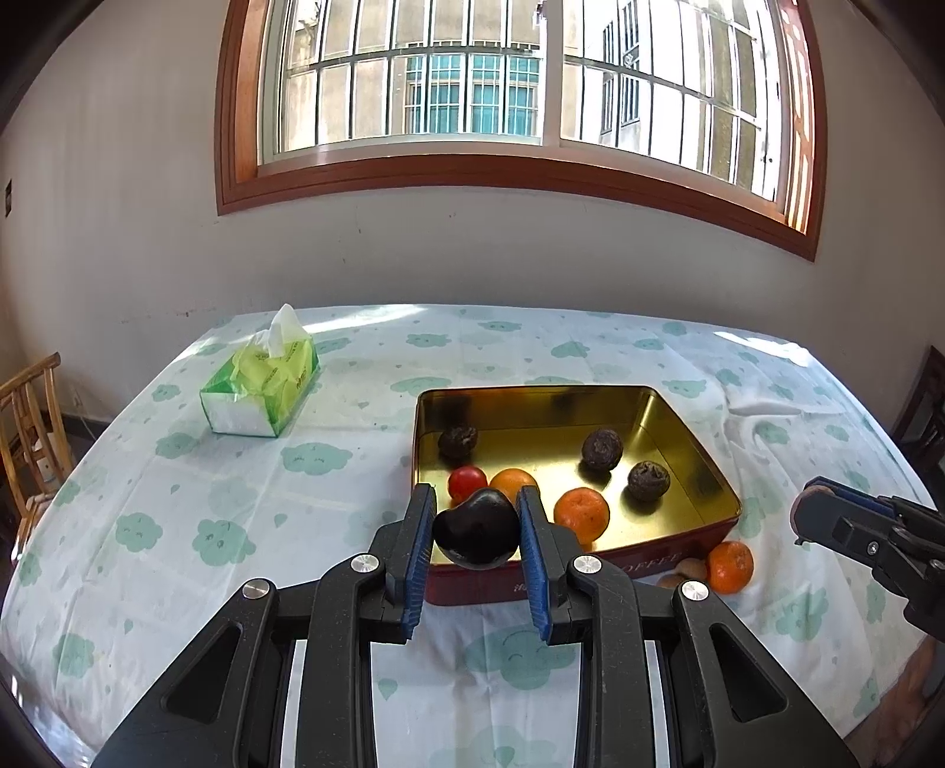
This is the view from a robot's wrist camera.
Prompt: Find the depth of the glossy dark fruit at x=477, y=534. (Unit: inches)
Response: That's 4.2 inches.

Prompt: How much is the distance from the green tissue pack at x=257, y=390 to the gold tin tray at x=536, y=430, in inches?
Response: Straight line: 11.0 inches.

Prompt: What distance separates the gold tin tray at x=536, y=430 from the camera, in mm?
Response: The gold tin tray at x=536, y=430 sits about 356 millimetres away.

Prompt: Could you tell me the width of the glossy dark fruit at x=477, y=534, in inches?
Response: Something like 1.0 inches.

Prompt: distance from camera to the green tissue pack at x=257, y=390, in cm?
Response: Around 31.0 centimetres.

